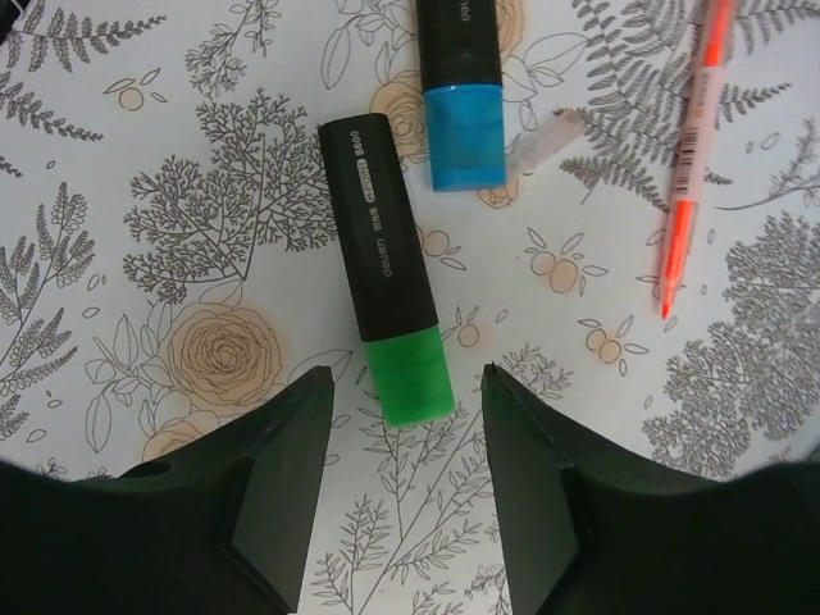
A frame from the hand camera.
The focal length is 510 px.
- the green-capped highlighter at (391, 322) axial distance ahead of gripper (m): 0.024
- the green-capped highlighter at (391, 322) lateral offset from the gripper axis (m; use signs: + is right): -0.005
